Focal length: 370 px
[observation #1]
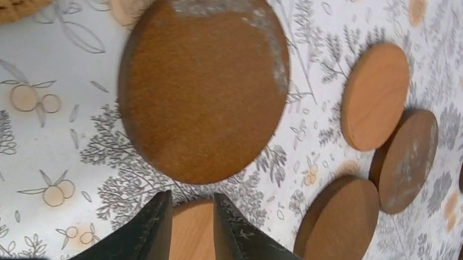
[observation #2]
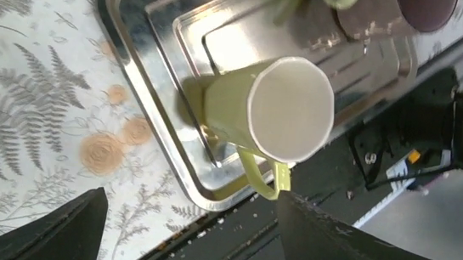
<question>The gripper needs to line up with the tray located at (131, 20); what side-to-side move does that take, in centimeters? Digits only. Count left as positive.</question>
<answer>+5.8</answer>
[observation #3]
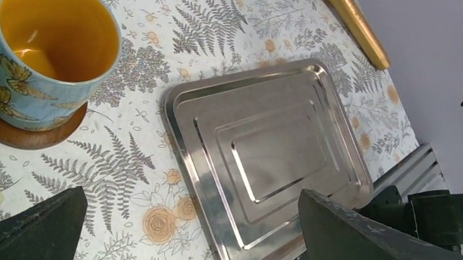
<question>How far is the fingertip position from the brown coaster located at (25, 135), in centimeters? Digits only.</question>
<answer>24.0</answer>
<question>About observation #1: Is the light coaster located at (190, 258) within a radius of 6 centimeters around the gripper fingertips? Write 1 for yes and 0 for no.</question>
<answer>0</answer>
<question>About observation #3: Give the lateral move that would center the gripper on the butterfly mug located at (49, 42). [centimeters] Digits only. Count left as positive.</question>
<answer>+13.1</answer>
